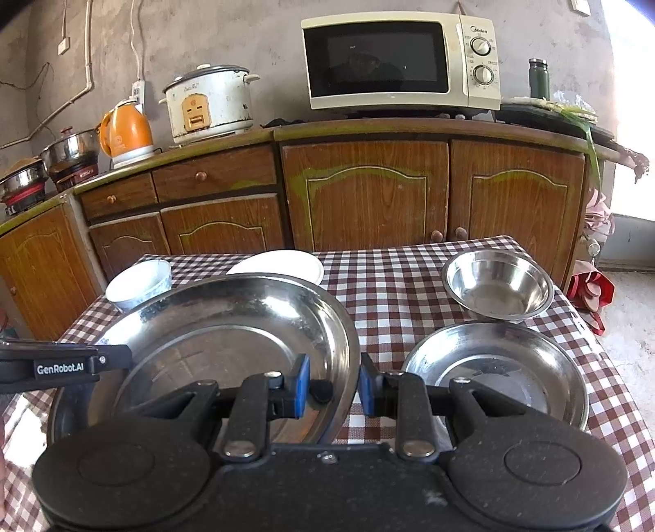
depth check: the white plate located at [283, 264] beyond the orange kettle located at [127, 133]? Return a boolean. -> False
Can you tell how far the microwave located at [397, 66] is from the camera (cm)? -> 54.9
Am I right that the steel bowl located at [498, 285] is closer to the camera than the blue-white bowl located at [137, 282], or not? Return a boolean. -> True
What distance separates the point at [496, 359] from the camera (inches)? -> 12.5
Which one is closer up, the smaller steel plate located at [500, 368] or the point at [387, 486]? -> point at [387, 486]
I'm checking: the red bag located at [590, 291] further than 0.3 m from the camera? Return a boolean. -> True
